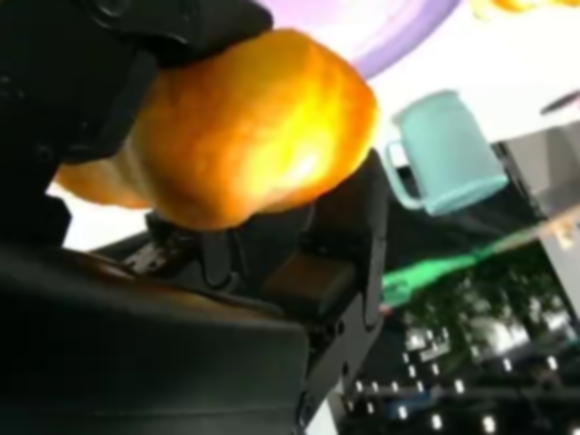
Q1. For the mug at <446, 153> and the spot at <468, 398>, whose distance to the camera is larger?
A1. spot at <468, 398>

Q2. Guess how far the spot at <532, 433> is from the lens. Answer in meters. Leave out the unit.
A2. 3.73

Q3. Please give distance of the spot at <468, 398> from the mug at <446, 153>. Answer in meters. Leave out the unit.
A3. 4.36

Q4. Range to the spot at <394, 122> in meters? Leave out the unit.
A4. 0.43

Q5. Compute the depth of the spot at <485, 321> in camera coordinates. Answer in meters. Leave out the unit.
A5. 3.95

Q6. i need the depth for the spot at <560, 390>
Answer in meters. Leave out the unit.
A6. 3.64

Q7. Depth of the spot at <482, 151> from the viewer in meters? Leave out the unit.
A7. 0.39

